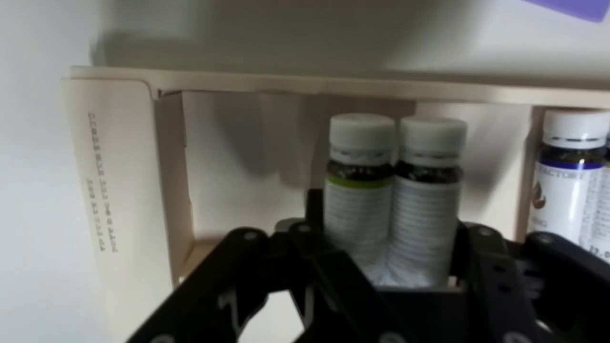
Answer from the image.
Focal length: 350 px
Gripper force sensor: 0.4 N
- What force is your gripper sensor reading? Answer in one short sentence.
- My gripper force sensor reads 0.4 N.
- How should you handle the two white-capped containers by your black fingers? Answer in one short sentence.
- Grip them gently and keep them upright.
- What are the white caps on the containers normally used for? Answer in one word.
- Sealing
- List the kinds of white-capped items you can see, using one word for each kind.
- Bottles
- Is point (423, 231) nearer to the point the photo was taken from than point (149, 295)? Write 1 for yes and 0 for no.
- 1
